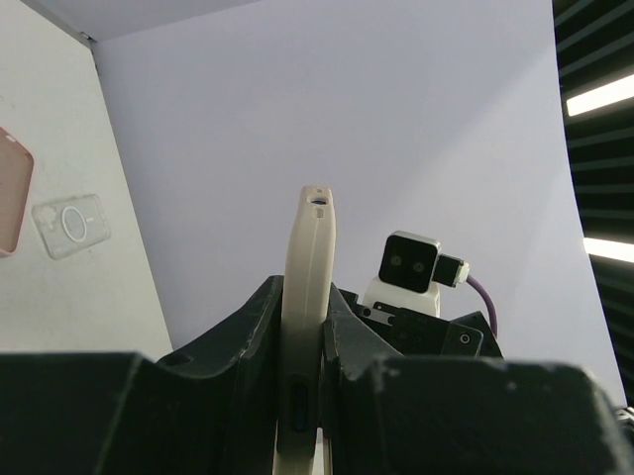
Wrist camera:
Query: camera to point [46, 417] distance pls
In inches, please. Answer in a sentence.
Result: The depth of point [46, 417] is 1.2 in.
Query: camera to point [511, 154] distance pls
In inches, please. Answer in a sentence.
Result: The depth of point [511, 154] is 33.0 in.
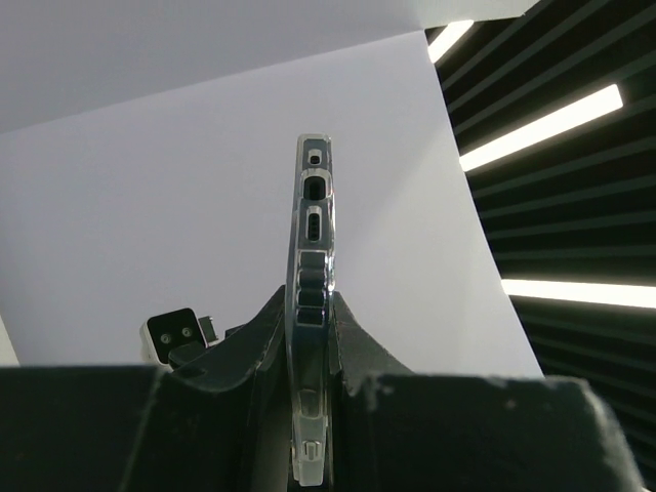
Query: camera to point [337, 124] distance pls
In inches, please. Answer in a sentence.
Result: The depth of point [337, 124] is 32.9 in.
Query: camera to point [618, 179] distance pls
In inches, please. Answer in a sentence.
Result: The depth of point [618, 179] is 72.1 in.
